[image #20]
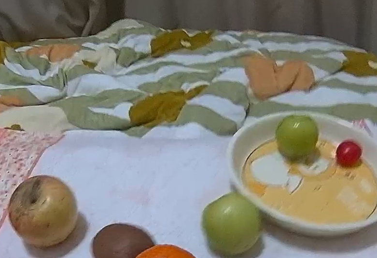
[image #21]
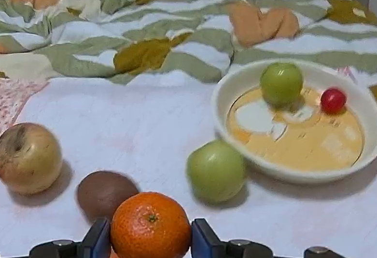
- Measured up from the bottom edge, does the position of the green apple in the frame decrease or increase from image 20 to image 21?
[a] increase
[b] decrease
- [a] increase
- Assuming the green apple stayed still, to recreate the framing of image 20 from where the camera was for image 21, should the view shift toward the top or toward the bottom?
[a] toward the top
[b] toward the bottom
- [a] toward the top
